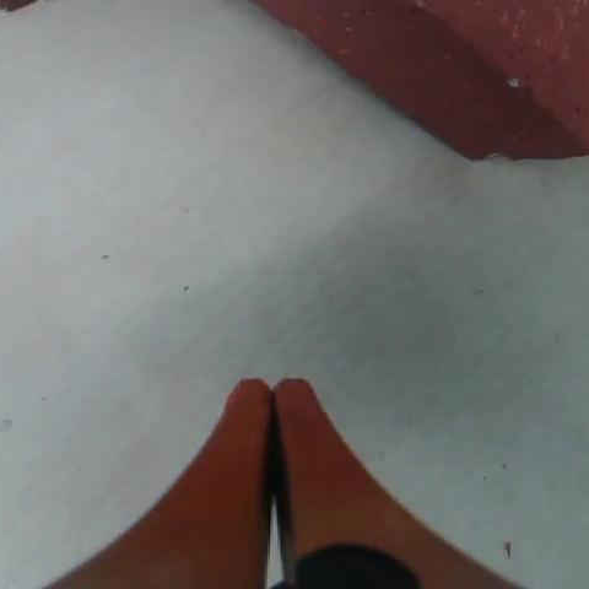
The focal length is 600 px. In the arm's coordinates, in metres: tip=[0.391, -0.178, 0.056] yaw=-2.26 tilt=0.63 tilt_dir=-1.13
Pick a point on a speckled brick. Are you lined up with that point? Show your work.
Speckled brick: pixel (514, 79)
Spot straight below the gripper: (204, 414)
Error right in the picture ~ 0.070 m
Error up in the picture ~ 0.090 m
Picture right, in the arm's axes = (cos(yaw), sin(yaw)) = (cos(-2.26), sin(-2.26)) = (-0.636, -0.772)
Picture up, in the arm's axes = (-sin(yaw), cos(yaw)) = (0.772, -0.636)
Move = error right * picture right + error up * picture up = 0.070 * (-0.636, -0.772) + 0.090 * (0.772, -0.636) = (0.025, -0.111) m
New position = tip + move = (0.391, -0.178) + (0.025, -0.111) = (0.416, -0.289) m
Length of the move = sqrt(0.025**2 + (-0.111)**2) = 0.114 m
Lined up (within 0.02 m)? 0.114 >= 0.02, so no
